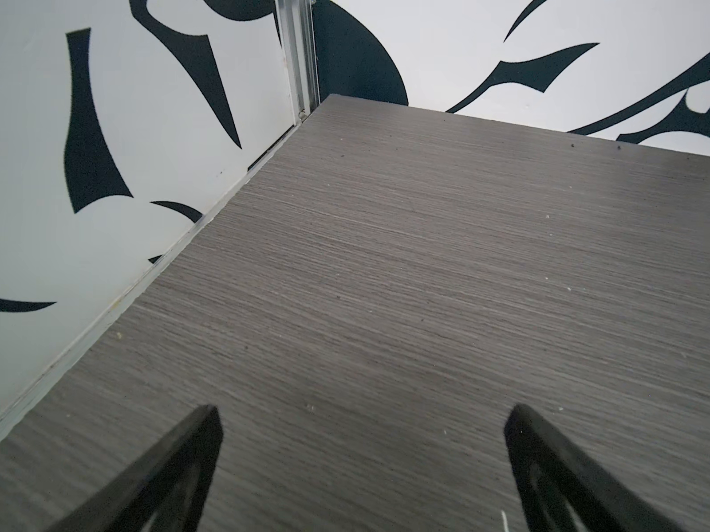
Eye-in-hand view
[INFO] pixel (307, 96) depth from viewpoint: 0.44m
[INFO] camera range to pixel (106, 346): 0.19m
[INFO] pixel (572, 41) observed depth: 0.32m
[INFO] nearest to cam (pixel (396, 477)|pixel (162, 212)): pixel (396, 477)
